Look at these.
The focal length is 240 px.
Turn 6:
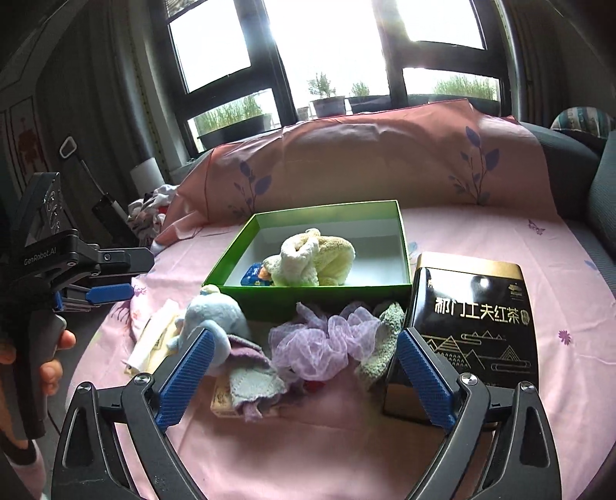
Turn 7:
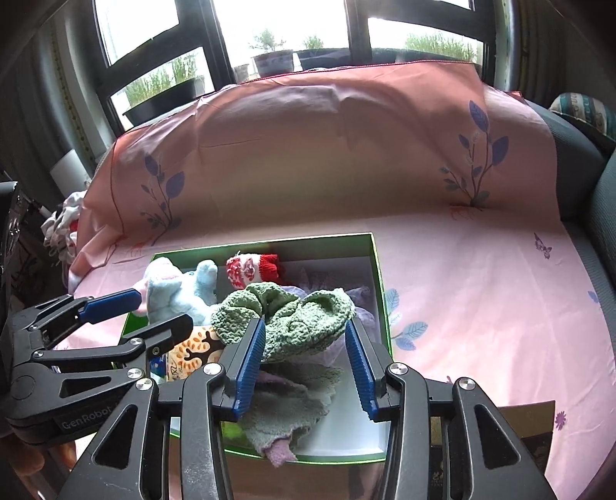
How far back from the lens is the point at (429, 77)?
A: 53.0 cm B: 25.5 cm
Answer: B
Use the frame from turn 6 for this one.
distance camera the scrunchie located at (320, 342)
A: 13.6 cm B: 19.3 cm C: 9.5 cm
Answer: B
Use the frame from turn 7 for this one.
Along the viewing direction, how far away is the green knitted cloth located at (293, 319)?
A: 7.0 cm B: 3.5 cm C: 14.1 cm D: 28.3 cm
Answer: C
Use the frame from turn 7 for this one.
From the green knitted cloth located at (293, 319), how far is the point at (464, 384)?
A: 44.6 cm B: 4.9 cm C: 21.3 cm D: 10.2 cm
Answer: D
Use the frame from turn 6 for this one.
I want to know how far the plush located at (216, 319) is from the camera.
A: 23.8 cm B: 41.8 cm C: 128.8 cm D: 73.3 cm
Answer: A
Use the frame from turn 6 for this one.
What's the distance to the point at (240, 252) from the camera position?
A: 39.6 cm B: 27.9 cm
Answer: A
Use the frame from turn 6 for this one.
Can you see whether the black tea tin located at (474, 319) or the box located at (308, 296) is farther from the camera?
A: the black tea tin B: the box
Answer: B
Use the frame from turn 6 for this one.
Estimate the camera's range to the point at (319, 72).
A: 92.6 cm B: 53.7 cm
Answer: A
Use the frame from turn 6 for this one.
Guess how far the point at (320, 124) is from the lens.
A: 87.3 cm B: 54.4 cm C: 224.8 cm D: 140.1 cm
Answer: B
